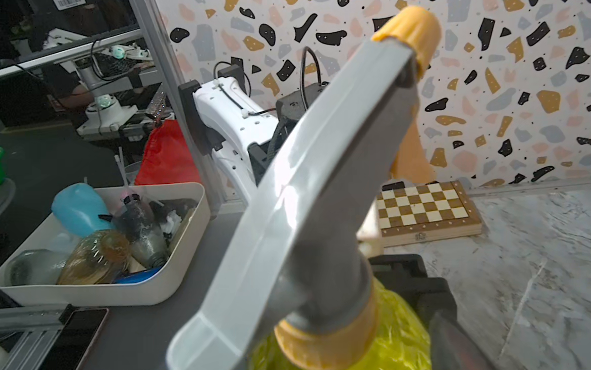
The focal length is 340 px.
Relative to the camera, the spot at pixel [465, 286] sits at a depth of 0.587 metres.
As for the spot at pixel [449, 8] and the spot at pixel [49, 8], the farther away is the spot at pixel [49, 8].
The distance between the camera and the spot at pixel [179, 3] comes out to 0.622 metres.
The distance between the camera and the spot at pixel [525, 299] comes out to 0.547 metres.
